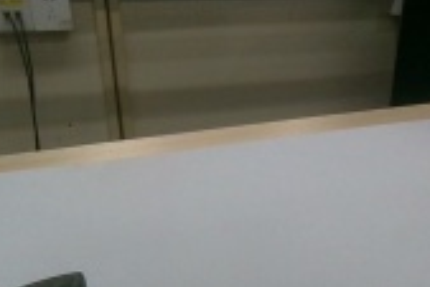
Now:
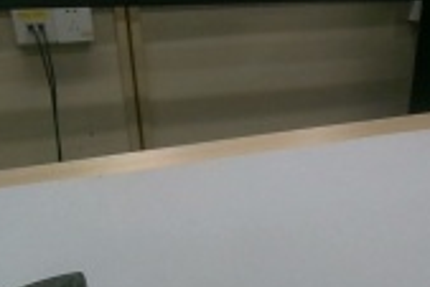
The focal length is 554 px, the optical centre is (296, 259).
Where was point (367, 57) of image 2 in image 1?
[349, 50]
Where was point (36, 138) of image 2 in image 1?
[14, 128]
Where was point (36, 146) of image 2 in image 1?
[14, 135]
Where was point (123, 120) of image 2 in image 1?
[103, 111]
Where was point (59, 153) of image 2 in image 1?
[37, 142]
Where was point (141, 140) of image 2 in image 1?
[120, 131]
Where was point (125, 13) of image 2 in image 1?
[105, 2]
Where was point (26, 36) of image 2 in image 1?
[3, 24]
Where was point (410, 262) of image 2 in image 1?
[388, 252]
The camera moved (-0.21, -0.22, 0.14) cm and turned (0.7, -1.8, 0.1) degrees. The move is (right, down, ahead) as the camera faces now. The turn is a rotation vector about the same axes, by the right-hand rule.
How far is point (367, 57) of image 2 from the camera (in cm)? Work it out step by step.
In image 1: (349, 50)
Lens distortion: small
With the camera's turn undone = (349, 50) rotated by (-0.7, 1.8, -0.1) degrees = (366, 57)
Disparity in x = 366 - 367 = -1 px, too small to triangulate
Depth ~ 180.9 cm
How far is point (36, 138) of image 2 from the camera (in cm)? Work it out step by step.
In image 1: (14, 128)
Lens distortion: small
With the camera's turn undone = (14, 128) rotated by (-0.7, 1.8, -0.1) degrees = (36, 138)
Disparity in x = 36 - 36 = 0 px, too small to triangulate
Depth ~ 138.9 cm
